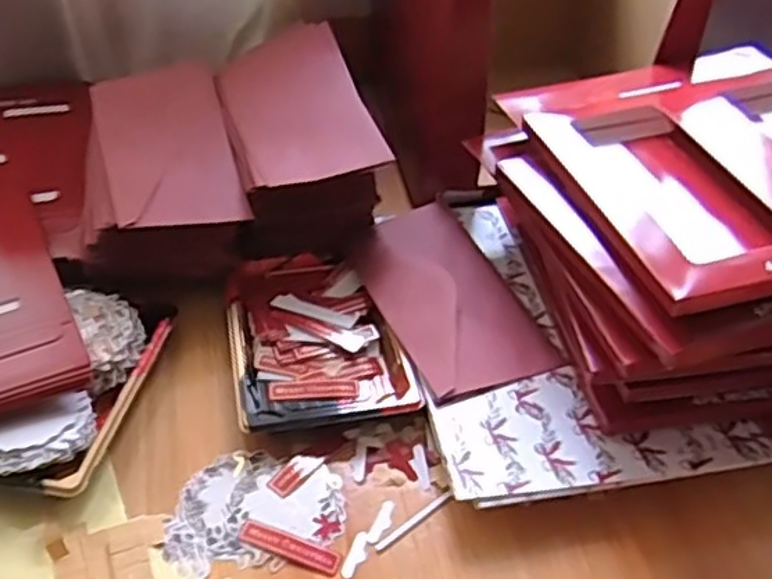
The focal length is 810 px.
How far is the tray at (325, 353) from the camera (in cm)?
55.6
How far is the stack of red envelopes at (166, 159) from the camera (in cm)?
61.2
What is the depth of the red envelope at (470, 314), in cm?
55.3
